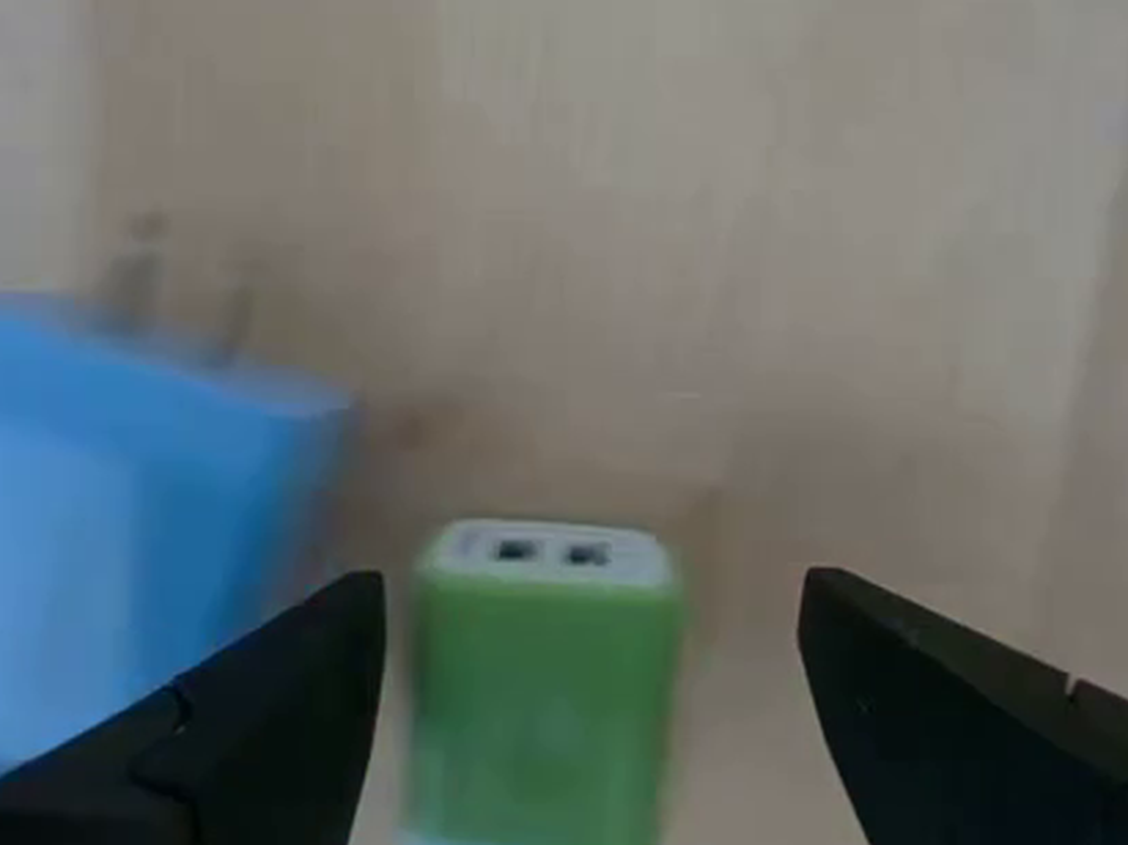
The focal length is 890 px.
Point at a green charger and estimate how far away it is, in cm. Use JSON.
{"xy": [539, 709], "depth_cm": 9.8}
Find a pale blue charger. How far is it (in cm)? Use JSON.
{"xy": [72, 563], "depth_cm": 10.3}
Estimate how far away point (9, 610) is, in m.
0.104
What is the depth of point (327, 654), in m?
0.082
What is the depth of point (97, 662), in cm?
10.5
